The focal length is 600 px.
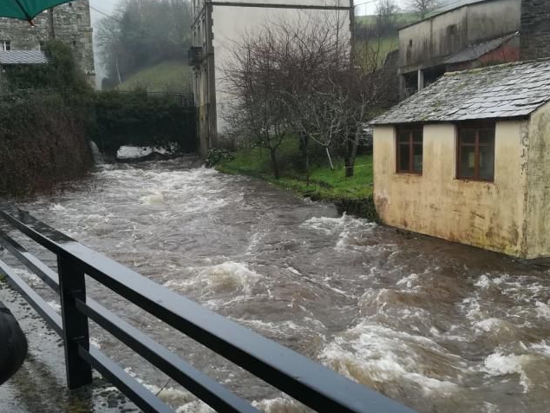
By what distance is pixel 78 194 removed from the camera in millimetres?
22890

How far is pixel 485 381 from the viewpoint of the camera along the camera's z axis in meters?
7.82

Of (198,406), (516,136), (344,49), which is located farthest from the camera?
(344,49)

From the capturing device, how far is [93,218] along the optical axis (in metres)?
18.2

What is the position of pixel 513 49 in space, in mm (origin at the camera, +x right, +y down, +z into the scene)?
(12370, -8135, 30803)

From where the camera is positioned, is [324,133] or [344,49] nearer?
[324,133]

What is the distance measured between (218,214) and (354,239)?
17.3 feet

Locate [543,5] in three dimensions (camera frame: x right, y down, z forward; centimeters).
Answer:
(1316, -985, 2902)

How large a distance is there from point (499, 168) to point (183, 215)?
1009 centimetres

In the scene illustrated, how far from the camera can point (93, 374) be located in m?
3.85

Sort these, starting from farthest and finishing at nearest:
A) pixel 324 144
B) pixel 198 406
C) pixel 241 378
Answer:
pixel 324 144 > pixel 241 378 > pixel 198 406

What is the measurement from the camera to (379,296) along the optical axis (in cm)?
1119

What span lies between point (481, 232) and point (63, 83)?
2785 centimetres

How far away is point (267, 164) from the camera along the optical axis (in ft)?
102

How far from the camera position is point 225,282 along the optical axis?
11713 mm

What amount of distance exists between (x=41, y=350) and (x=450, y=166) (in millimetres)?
12602

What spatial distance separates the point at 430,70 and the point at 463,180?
22.6 m

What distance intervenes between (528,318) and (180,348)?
589 centimetres

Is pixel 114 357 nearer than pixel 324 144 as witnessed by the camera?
Yes

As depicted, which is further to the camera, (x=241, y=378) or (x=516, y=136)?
(x=516, y=136)

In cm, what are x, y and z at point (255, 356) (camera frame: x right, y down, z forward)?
(-5, 41, 164)

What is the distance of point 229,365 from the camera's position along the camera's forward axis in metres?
7.97

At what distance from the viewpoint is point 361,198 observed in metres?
20.0
